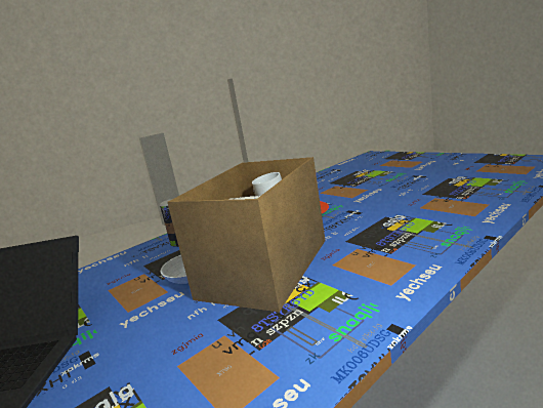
Could you estimate how far the spot at x=285, y=231 is from the camera? Answer in a sentence.
Answer:
The photo places the spot at x=285, y=231 at a depth of 0.701 m.
Could you estimate how far the spot at x=68, y=273 is from the camera? Answer in a sentence.
Answer:
The photo places the spot at x=68, y=273 at a depth of 0.724 m.
Could you estimate how far the spot at x=453, y=311 is from the camera? Answer in a sentence.
Answer:
The photo places the spot at x=453, y=311 at a depth of 1.811 m.
Could you estimate how far the spot at x=309, y=232 is from the camera? Answer in a sentence.
Answer:
The photo places the spot at x=309, y=232 at a depth of 0.824 m.
Could you estimate how far the spot at x=80, y=380 is from the camera? Answer in a sentence.
Answer:
The photo places the spot at x=80, y=380 at a depth of 0.587 m.
Could you estimate how far the spot at x=515, y=222 is from the camera? Answer in a sentence.
Answer:
The photo places the spot at x=515, y=222 at a depth of 0.845 m.
please estimate depth for the spot at x=310, y=158
Answer in a sentence.
Answer:
The camera sees the spot at x=310, y=158 at a depth of 0.847 m.
Measure the spot at x=68, y=273 to the spot at x=285, y=231, straight line. Answer in a sentence.
Answer:
Taking depth into account, the spot at x=68, y=273 and the spot at x=285, y=231 are 0.446 m apart.
